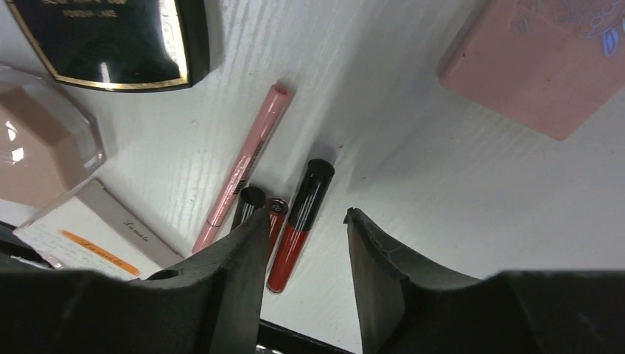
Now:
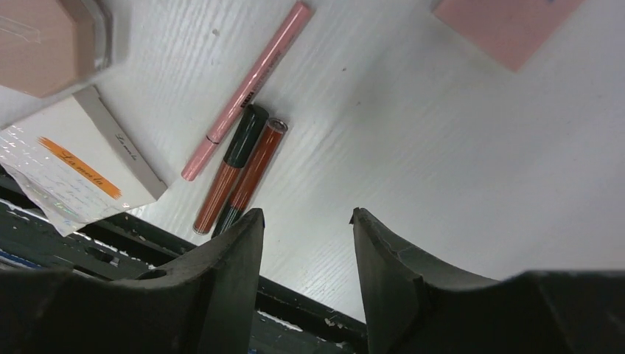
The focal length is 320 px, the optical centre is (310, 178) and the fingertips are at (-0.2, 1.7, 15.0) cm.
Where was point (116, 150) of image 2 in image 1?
[123, 235]
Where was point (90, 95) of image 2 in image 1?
[93, 189]
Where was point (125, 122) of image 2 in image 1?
[134, 207]
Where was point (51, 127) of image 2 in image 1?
[65, 222]
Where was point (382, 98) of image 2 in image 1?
[391, 171]
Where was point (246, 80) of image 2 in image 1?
[234, 168]
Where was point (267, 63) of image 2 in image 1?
[252, 152]
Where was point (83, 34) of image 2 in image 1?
[64, 149]
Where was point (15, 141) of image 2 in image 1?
[41, 234]
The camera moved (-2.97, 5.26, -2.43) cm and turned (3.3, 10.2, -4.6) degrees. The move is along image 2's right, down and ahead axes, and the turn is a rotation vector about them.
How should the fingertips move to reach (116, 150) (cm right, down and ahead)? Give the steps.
In image 1: (123, 235)
Lens distortion: small
Corrected for the turn = (123, 235) rotated by (-3.3, -10.2, 4.6) degrees = (28, 243)
Shift in y = 243 - 150 = 93 px
Pixels from centre = 243 - 178 = 65 px
Depth = (focal length · move down - pixels from centre · move ahead) / shift = (320 · 5.26 - 65 · (-2.43)) / 93 = (1683.2 - (-157.95)) / 93 = 1841.15 / 93 = 19.8 cm
Right of the camera ≈ -12.2 cm
Down from the camera ≈ -1.8 cm
Offset = (right, down, depth) - fingertips = (-12.2, -1.8, 19.8) - (-0.2, 1.7, 15.0) = (-12.0, -3.5, 4.8) cm
Between the fingers? no
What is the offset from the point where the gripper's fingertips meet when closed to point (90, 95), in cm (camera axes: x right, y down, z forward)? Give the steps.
In image 1: (93, 189)
Lens distortion: small
Corrected for the turn = (93, 189) rotated by (-3.3, -10.2, 4.6) degrees = (-4, 188)
Shift in x = -4 - 90 = -94 px
Pixels from centre = -4 - 310 = -314 px
Depth = (focal length · move right - pixels from centre · move ahead) / shift = (320 · (-2.97) - (-314) · (-2.43)) / (-94) = (-950.4 - 763.02) / (-94) = -1713.42 / (-94) = 18.2 cm
Right of the camera ≈ -12.7 cm
Down from the camera ≈ -4.8 cm
Offset = (right, down, depth) - fingertips = (-12.7, -4.8, 18.2) - (-0.2, 1.7, 15.0) = (-12.5, -6.5, 3.2) cm
Between the fingers? no
